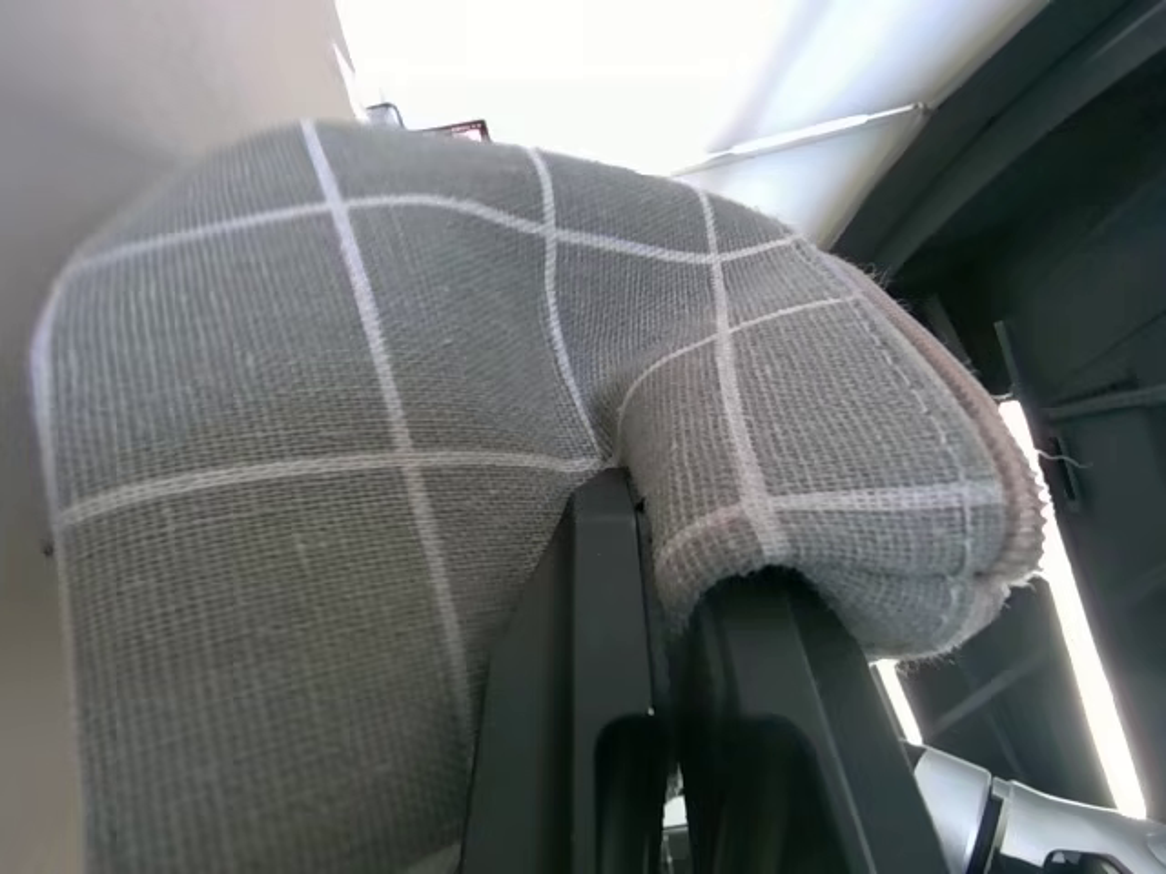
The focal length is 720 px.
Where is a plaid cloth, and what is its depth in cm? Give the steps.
Position in the image: (367, 457)
Edges: (51, 532), (999, 420)
Size in pixels = √((999 − 51)² + (532 − 420)²) = 955 px
Actual size ≈ 10.0 cm
Distance = focal length × actual size / size in pixels = 720 × 10.0 / 955 = 7.5 cm
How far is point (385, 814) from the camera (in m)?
0.067
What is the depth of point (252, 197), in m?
0.096
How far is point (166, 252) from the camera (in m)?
0.088
